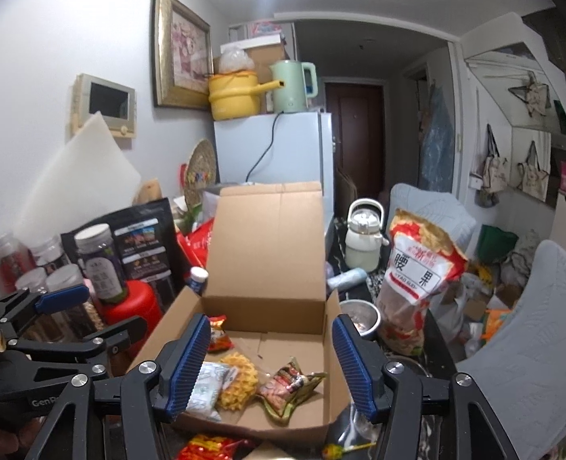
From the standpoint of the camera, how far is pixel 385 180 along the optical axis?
3.690 meters

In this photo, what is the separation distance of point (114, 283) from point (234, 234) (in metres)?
0.255

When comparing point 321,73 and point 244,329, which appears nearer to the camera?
point 244,329

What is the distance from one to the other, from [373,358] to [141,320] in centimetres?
14.9

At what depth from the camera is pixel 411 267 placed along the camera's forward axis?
1.206 ft

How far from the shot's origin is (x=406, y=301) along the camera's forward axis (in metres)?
0.357

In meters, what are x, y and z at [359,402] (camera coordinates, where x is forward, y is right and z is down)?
(0.076, 0.031, 0.066)

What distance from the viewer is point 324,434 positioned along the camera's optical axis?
0.217 metres

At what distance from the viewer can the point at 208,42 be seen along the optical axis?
3.037 ft

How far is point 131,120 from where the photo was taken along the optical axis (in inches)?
21.81

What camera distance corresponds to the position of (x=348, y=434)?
0.252 meters

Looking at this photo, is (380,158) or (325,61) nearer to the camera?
(325,61)

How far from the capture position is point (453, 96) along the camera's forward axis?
1.421 metres

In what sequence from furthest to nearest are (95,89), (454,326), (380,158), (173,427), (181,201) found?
(380,158) > (454,326) > (181,201) > (95,89) > (173,427)

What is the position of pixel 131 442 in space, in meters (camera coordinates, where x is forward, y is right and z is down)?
(0.041, -0.043, 0.060)

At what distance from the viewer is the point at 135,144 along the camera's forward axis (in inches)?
24.42

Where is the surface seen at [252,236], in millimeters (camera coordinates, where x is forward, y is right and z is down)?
(488, -60, 13)

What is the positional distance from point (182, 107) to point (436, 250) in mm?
983

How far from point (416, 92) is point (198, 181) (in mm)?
3020

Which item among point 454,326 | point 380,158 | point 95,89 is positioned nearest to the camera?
point 95,89

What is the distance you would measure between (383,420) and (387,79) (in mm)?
4103

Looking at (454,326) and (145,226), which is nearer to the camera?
(145,226)

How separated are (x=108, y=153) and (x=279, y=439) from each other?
0.664 m
